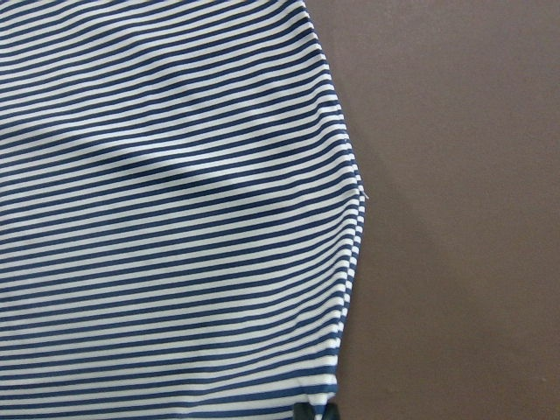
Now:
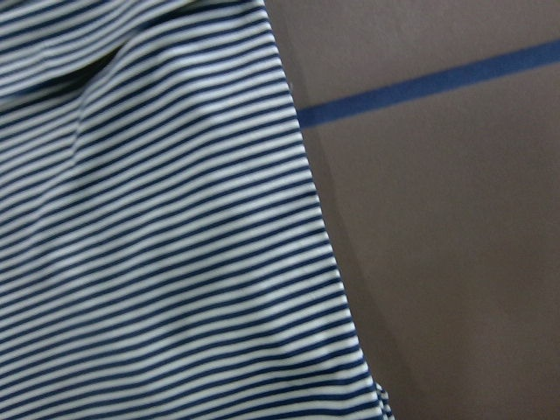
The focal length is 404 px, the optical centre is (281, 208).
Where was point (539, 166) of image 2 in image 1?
out of view
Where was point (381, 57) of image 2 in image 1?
out of view
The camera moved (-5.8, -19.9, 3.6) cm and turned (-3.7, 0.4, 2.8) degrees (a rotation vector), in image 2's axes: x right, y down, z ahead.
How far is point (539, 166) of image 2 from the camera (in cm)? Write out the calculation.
Same point in image 1: out of view, so can't triangulate
Depth by eye ≈ 18.2 cm
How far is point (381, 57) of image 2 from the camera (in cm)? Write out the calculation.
Same point in image 1: out of view, so can't triangulate
Depth by eye ≈ 19.4 cm
